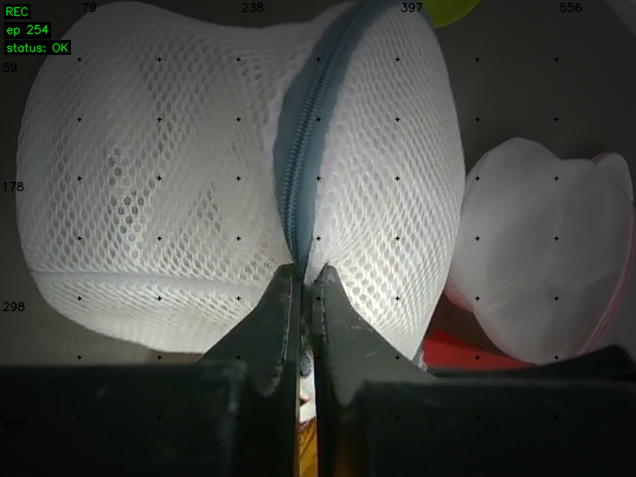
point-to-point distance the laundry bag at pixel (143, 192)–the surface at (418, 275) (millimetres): 90
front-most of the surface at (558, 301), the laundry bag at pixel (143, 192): laundry bag at pixel (143, 192)
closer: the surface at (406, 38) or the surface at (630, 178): surface at (406, 38)
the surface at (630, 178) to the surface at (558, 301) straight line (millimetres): 265
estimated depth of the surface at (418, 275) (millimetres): 160
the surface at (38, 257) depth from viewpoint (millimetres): 163
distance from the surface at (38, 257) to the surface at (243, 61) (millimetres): 92
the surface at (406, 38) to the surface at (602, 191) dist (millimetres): 327
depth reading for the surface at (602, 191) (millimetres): 410
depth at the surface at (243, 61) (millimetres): 153
